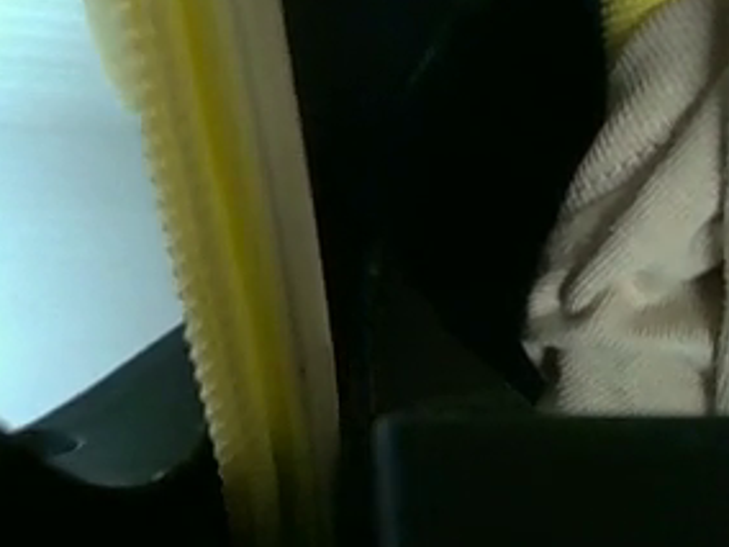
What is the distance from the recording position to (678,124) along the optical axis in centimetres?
14.1

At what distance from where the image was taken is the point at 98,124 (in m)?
0.185

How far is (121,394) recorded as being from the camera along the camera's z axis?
90 mm

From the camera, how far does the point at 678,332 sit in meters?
0.148

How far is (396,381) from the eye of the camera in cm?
9.3

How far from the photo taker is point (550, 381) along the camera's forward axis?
0.154 m

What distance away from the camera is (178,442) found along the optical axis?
76 millimetres

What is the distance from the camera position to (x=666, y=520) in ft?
0.110
